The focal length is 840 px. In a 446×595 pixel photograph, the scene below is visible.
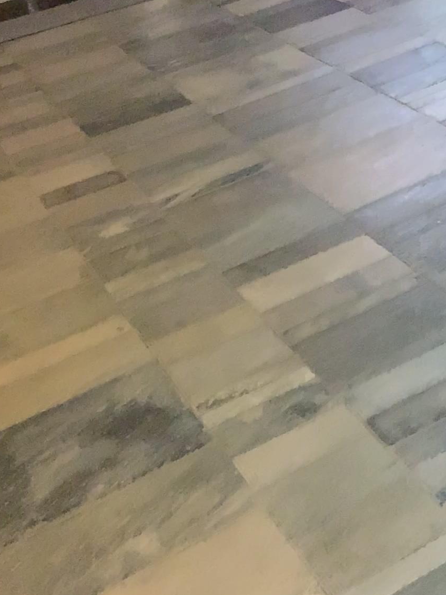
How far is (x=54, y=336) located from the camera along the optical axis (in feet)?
7.69

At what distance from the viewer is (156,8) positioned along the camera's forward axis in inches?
176

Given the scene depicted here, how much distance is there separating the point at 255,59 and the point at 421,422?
229 centimetres

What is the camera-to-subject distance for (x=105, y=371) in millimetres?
2193

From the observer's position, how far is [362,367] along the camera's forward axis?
6.74ft

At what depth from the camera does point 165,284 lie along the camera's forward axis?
2457 mm

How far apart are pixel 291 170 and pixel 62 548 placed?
1.59 meters

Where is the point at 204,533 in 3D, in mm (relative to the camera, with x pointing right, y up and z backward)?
(-38, -487, -1732)

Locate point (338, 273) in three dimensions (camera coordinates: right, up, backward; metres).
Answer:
(0.33, 0.07, -2.38)

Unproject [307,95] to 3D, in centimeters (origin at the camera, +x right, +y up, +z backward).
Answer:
(34, 81, -335)

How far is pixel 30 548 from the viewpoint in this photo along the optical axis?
176 centimetres

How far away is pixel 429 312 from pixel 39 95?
2.25m

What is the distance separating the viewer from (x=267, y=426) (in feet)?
6.39

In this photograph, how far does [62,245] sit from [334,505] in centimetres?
137

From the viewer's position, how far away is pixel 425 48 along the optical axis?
3.55 meters

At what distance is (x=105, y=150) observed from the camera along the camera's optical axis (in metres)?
3.20
